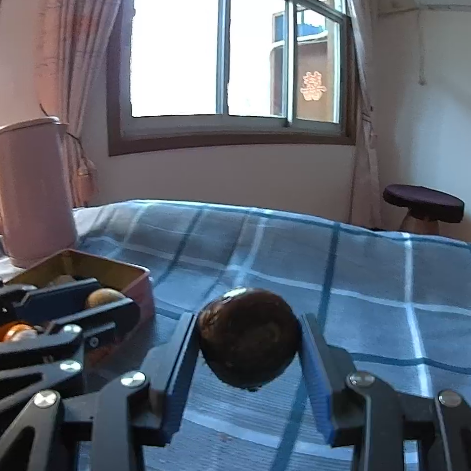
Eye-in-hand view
1. To protect a centred gripper from the pink jug, on which side should a bumper pad go, left or right?
left
2. Suppose an object were set at the exact midpoint of the dark brown round fruit @ x=250, y=331 and the pink jug. Would it show up right of the dark brown round fruit @ x=250, y=331 in the image?
no
3. A list of the two items meant to run from left to right was accidentally written right to left. Which item heads that mistaken list, the round brownish-yellow fruit @ x=104, y=296 or the dark brown round fruit @ x=250, y=331?
the dark brown round fruit
